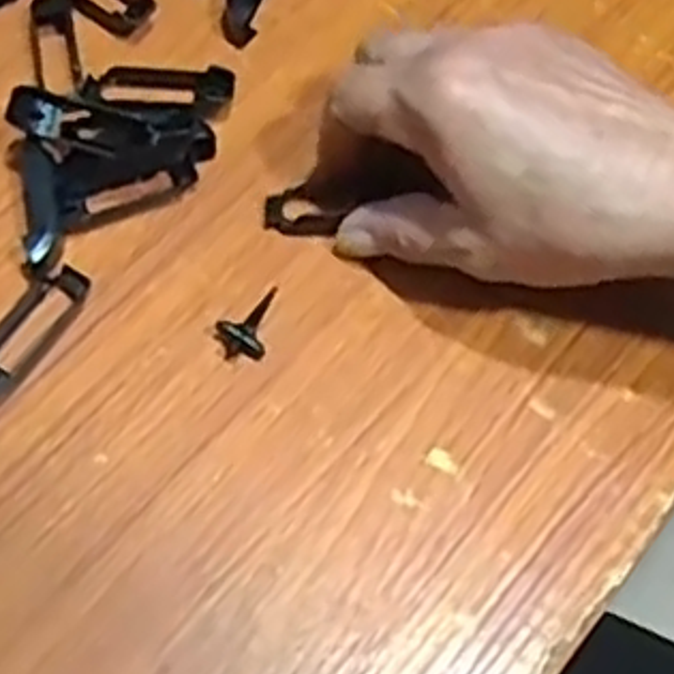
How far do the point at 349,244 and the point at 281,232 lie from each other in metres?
0.027

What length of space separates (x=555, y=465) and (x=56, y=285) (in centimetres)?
17.5

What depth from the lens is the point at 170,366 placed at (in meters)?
0.400

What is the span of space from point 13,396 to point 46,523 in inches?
1.76

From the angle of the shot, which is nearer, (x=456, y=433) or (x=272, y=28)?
(x=456, y=433)

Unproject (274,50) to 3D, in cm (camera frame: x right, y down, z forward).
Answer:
(-2.4, -11.2, 46.2)

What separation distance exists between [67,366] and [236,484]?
0.070m

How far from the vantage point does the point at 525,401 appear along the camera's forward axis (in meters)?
0.399

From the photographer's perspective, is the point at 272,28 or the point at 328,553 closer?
the point at 328,553

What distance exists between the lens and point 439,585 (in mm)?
371

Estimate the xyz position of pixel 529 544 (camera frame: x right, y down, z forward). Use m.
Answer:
(0.058, 0.063, 0.379)

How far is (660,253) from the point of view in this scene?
1.136 feet

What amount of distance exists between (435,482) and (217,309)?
9.3cm

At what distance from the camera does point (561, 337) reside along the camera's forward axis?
0.410 meters

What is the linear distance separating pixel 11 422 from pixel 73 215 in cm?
7.8

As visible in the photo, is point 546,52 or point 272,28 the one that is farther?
point 272,28

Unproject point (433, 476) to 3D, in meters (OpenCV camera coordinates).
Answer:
(0.030, 0.043, 0.386)

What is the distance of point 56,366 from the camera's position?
0.396 m

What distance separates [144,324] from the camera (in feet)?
1.330

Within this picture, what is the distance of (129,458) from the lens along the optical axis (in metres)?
0.384

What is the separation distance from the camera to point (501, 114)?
349 mm
